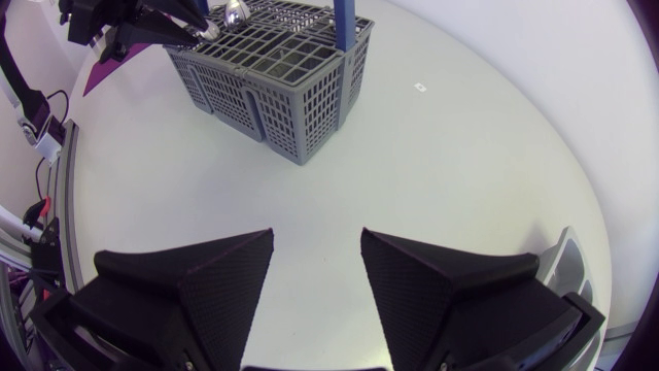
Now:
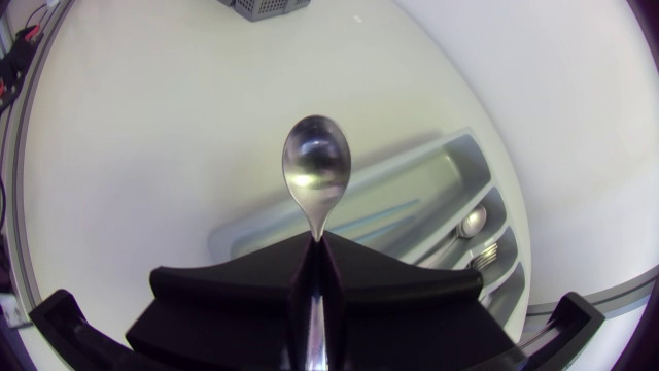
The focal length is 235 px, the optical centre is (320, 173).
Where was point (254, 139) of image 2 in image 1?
[363, 351]
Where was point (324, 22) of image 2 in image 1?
[389, 117]
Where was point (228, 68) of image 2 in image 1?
[303, 267]
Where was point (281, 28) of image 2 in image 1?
[343, 160]
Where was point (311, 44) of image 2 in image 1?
[389, 176]
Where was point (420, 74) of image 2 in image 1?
[507, 144]
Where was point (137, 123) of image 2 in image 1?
hidden
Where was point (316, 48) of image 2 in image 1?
[397, 181]
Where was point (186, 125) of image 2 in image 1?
[286, 354]
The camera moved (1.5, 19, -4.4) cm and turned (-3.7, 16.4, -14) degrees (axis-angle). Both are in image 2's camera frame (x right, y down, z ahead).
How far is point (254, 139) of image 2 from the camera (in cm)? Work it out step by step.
Match in image 1: (363, 351)
Lens distortion: too large to triangulate
Depth by eye ≈ 22.6 cm
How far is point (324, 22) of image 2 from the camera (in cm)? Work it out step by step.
Match in image 1: (389, 117)
Lens distortion: too large to triangulate
Depth by eye ≈ 35.5 cm
